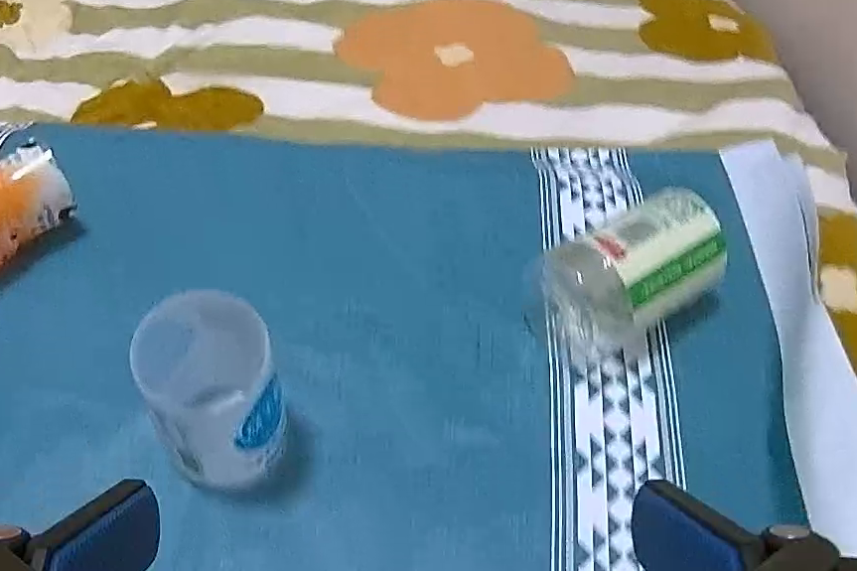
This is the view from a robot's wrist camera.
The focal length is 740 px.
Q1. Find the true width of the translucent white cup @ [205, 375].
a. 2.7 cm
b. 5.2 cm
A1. b.

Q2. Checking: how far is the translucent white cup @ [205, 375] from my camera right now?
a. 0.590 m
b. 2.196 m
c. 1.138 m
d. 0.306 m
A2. d.

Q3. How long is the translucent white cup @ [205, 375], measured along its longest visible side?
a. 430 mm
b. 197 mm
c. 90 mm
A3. c.

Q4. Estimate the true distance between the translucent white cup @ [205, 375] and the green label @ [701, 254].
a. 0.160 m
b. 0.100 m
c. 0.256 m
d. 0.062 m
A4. c.

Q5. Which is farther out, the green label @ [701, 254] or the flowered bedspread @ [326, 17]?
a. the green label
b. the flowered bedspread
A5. b.

